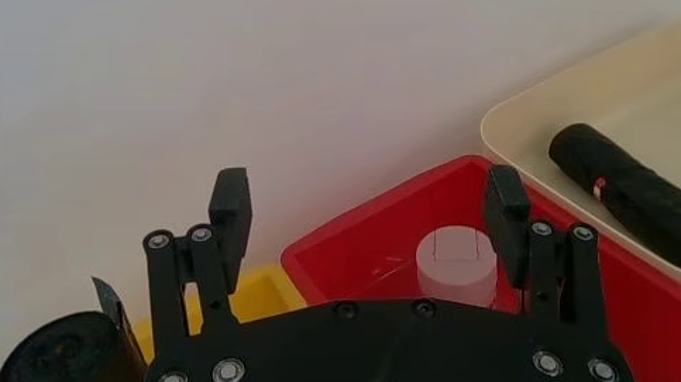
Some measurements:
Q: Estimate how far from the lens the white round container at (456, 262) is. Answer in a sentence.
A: The white round container at (456, 262) appears at a camera distance of 34.1 cm.
